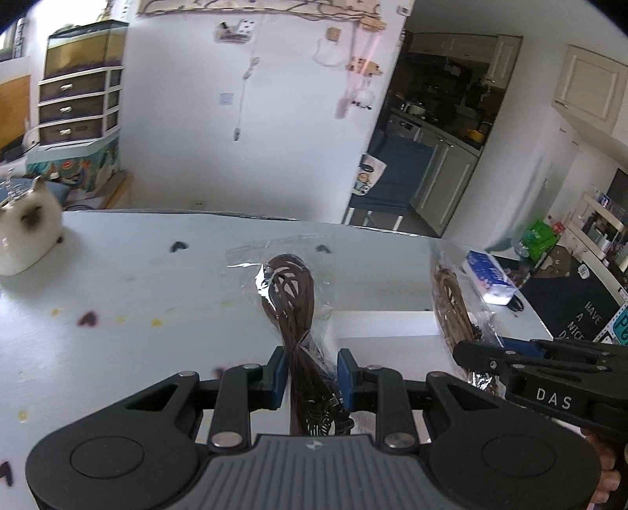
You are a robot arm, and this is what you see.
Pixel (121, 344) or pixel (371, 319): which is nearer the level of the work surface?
pixel (121, 344)
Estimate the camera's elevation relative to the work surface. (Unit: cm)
29.7
